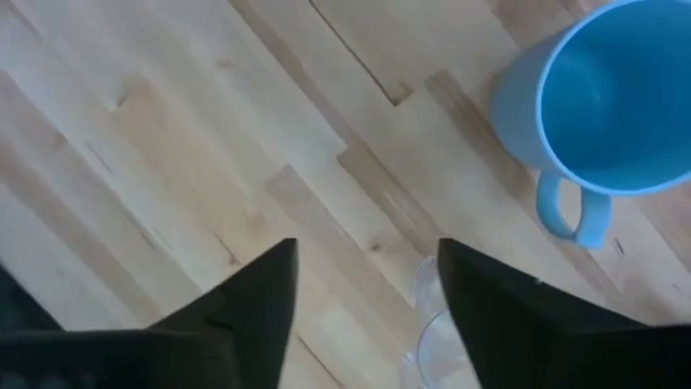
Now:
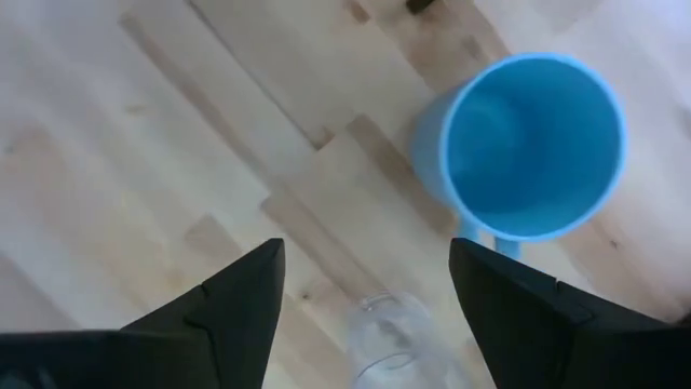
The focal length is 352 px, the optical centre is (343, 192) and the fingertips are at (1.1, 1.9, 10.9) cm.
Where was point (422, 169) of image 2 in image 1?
[504, 124]
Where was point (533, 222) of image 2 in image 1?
[631, 176]
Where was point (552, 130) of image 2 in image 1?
[654, 83]
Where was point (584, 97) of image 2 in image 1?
out of view
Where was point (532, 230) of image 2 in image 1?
[630, 184]
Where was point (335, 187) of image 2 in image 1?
[410, 143]
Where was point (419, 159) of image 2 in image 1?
[502, 114]
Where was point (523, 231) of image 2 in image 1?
[618, 185]
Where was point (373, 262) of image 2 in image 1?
[443, 217]
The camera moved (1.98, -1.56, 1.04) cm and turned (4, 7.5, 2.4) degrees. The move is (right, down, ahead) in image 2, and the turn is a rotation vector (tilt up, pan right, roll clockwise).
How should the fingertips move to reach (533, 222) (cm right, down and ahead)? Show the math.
Match in image 1: (631, 176)
Lens distortion: small
With the camera's turn undone = (631, 176) rotated by (-4, -7.5, -2.4) degrees = (560, 191)
Parallax in y = 191 - 222 = -31 px
Pixels from centre = 191 - 192 = -1 px
Depth = (focal length · move down - pixels from centre · move ahead) / parallax = (352 · (-1.56) - (-1) · 1.04) / (-31) = (-549.12 - (-1.04)) / (-31) = -548.08 / (-31) = 17.7 cm
Right of the camera = (x - centre x) · depth / focal length = (533 - 343) · 17.7 / 352 = 9.6 cm
Down from the camera = (y - centre y) · depth / focal length = (222 - 192) · 17.7 / 352 = 1.5 cm
Offset = (right, down, depth) - fingertips = (9.6, 1.5, 17.7) - (1.1, 1.9, 10.9) = (8.5, -0.4, 6.8) cm
Between the fingers? no
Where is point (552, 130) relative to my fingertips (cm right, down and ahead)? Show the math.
Match in image 1: (654, 83)
Lens distortion: small
With the camera's turn undone = (654, 83) rotated by (-4, -7.5, -2.4) degrees = (572, 108)
Parallax in y = 108 - 130 = -22 px
Pixels from centre = 108 - 192 = -84 px
Depth = (focal length · move down - pixels from centre · move ahead) / parallax = (352 · (-1.56) - (-84) · 1.04) / (-22) = (-549.12 - (-87.36)) / (-22) = -461.76 / (-22) = 21.0 cm
Right of the camera = (x - centre x) · depth / focal length = (552 - 343) · 21.0 / 352 = 12.5 cm
Down from the camera = (y - centre y) · depth / focal length = (130 - 192) · 21.0 / 352 = -3.7 cm
Offset = (right, down, depth) - fingertips = (12.5, -3.7, 21.0) - (1.1, 1.9, 10.9) = (11.4, -5.6, 10.1) cm
Between the fingers? no
